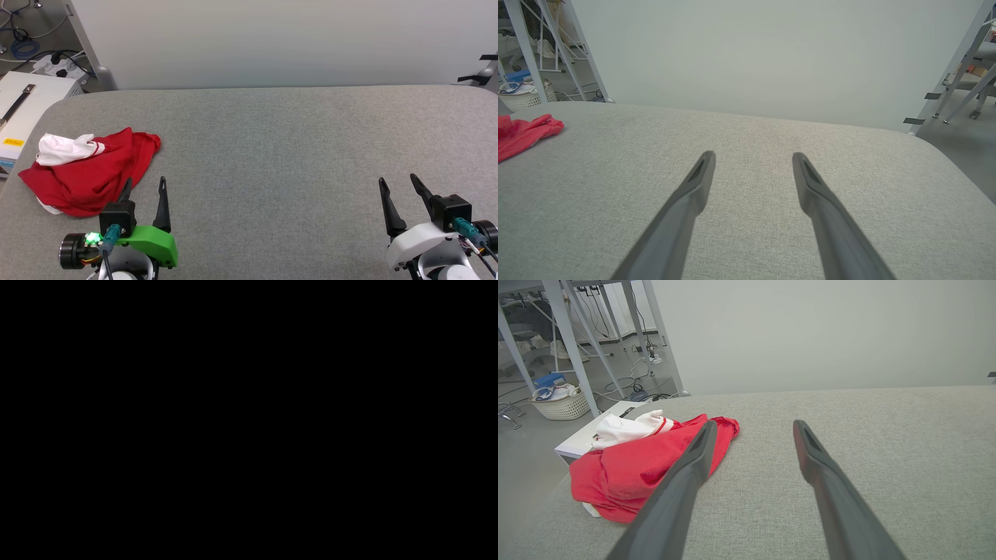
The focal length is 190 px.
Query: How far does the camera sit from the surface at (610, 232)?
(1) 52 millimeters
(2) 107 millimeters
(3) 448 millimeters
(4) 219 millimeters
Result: (4)
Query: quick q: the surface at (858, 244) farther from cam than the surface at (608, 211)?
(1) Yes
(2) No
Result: (2)
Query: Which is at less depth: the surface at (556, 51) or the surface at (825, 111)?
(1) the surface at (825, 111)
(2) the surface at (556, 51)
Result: (1)
